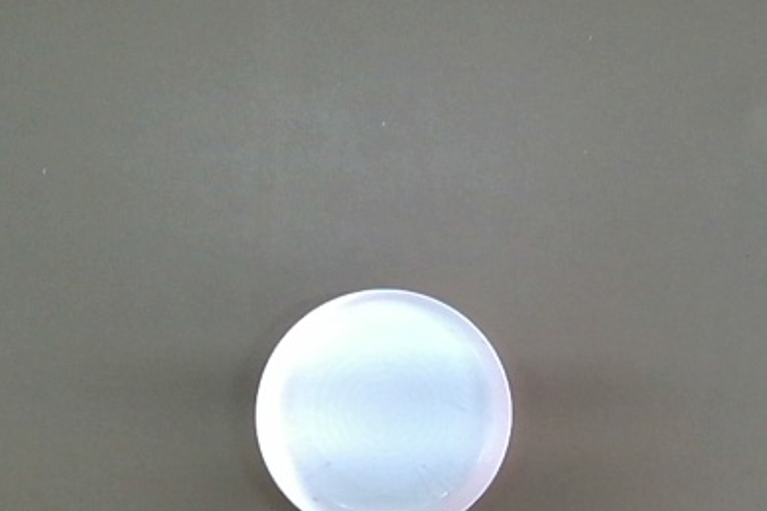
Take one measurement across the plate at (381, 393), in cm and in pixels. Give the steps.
Actual size: about 18.4 cm
Edge pixels: (257, 415), (511, 415)
Size in the image = 511 - 257 = 254 px
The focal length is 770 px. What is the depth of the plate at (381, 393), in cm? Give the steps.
Distance from the camera = focal length * actual size / size in the image = 770 * 18.4 / 254 = 55.8 cm
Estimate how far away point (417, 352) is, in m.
0.56
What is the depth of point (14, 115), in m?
0.53
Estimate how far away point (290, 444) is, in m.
0.56
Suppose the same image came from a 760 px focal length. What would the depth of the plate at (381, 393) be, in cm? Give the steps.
Distance from the camera = focal length * actual size / size in the image = 760 * 18.4 / 254 = 55.1 cm
